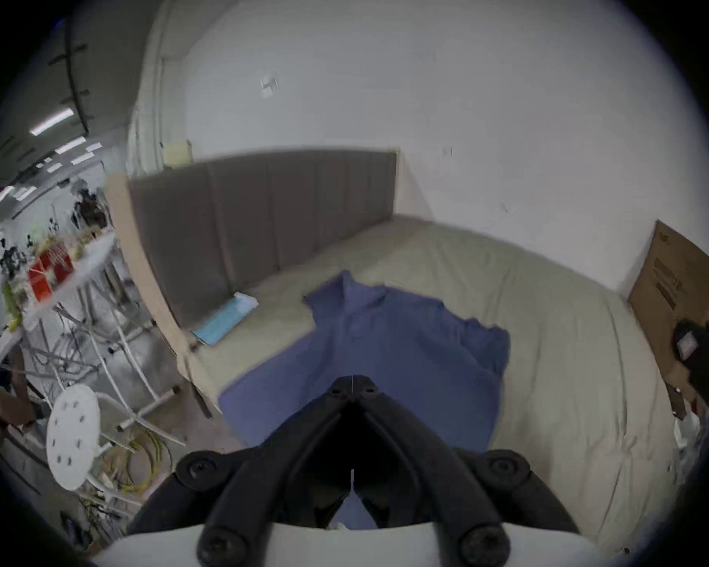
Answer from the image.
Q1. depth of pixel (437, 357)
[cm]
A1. 36.3 cm

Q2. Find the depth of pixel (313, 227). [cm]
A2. 67.1 cm

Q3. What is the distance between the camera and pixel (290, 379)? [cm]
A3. 31.7 cm

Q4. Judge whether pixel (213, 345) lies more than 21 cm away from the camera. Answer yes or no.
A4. yes

